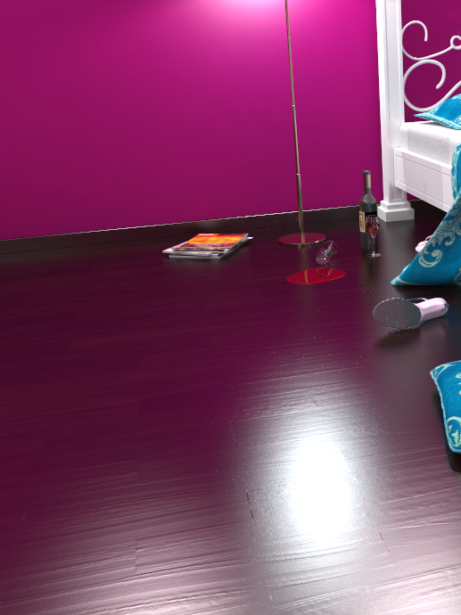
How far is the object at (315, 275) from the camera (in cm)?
280.2
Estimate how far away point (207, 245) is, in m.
3.269
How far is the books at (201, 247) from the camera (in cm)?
327.6
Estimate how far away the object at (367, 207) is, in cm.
312.2
